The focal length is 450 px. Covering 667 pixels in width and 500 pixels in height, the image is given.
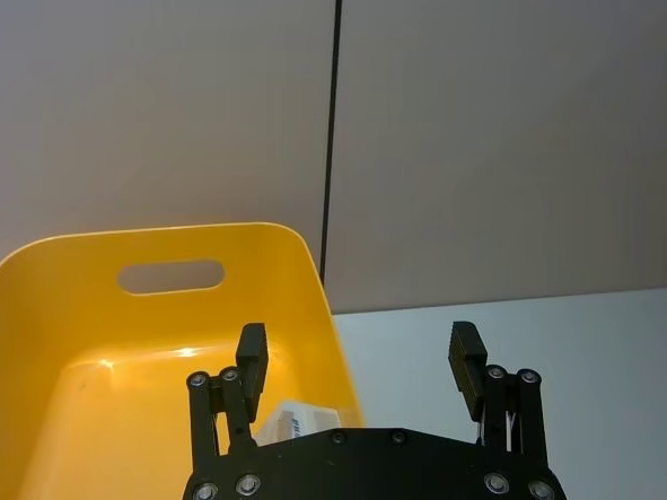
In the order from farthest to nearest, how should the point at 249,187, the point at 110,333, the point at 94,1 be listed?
the point at 110,333 → the point at 249,187 → the point at 94,1

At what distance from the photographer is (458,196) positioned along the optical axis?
0.369 meters

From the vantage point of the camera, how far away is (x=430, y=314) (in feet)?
1.440

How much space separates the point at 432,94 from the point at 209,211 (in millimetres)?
185

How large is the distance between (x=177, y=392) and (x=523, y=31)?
36.4 cm

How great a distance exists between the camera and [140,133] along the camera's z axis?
294mm

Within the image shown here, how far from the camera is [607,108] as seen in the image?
339mm

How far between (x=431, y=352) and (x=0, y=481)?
12.66 inches

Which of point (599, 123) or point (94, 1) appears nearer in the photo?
point (94, 1)

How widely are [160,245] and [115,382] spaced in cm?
12.1

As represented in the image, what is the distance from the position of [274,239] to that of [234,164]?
64 mm

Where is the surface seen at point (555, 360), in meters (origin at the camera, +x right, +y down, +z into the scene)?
(0.203, 0.101, 0.404)

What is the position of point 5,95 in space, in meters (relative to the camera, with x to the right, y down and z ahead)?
(-0.200, -0.094, 0.267)

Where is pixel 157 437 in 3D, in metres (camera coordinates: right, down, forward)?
(-0.128, 0.136, 0.321)

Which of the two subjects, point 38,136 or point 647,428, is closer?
point 38,136

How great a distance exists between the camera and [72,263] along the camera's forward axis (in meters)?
0.315

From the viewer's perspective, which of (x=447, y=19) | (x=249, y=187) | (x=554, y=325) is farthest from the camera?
(x=554, y=325)

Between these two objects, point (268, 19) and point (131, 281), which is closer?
point (268, 19)

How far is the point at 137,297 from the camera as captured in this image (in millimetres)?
346

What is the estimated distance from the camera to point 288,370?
0.370 metres

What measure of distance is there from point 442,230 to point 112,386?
0.301 metres

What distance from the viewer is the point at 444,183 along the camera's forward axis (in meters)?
0.359

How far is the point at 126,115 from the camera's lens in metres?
0.286
